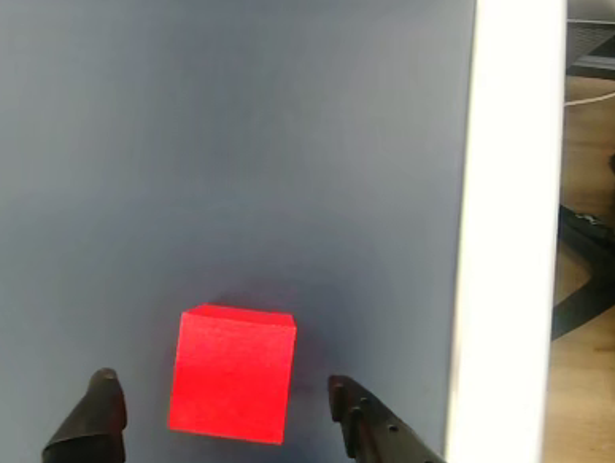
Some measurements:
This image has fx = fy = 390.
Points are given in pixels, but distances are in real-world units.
Measured point to point, point [299, 296] and point [181, 123] are 98 mm apart.
Point [382, 21] lies at a distance from point [336, 123] of about 53 mm.
The depth of point [382, 21] is 197 mm.
The z-distance from the camera to point [336, 123] is 189 mm.
The range from the camera to point [358, 21] is 196 mm.
